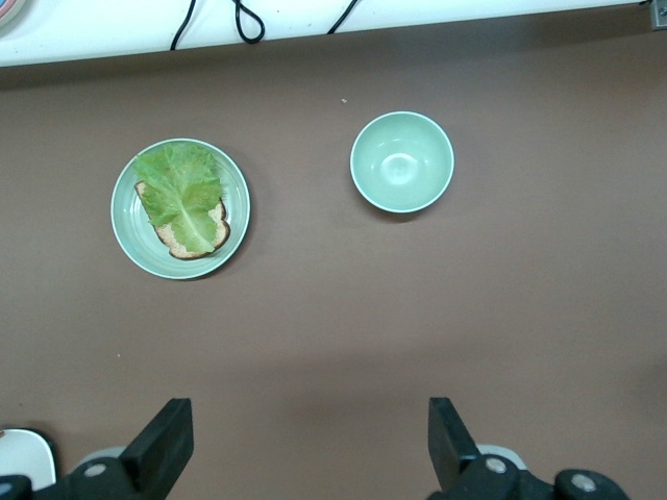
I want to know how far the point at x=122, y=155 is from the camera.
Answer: 23.6 inches
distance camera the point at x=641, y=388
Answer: 21.9 inches
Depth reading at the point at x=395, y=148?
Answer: 22.3 inches
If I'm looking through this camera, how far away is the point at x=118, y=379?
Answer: 23.0 inches
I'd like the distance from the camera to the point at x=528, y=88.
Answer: 22.9 inches
